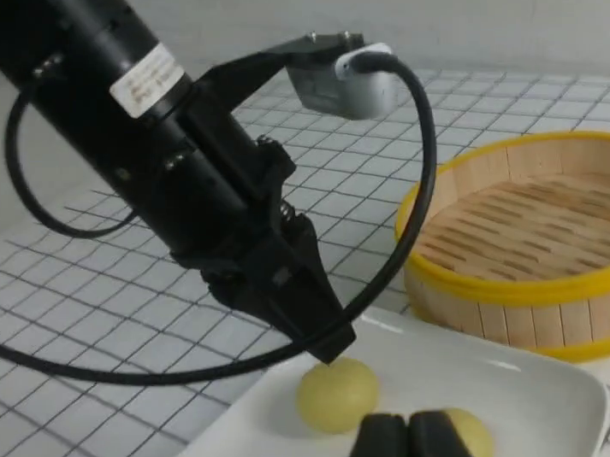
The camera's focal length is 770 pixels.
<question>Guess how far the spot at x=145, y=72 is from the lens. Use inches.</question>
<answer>Depth: 12.8 inches.</answer>
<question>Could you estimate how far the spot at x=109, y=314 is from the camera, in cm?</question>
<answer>About 75.3 centimeters from the camera.</answer>
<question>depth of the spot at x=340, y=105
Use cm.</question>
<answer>About 36.9 centimeters.</answer>
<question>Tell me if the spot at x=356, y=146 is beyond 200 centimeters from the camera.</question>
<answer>no</answer>
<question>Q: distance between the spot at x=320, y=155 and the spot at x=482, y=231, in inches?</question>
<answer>approx 13.2 inches</answer>
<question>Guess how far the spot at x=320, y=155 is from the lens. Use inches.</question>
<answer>Maybe 36.6 inches.</answer>
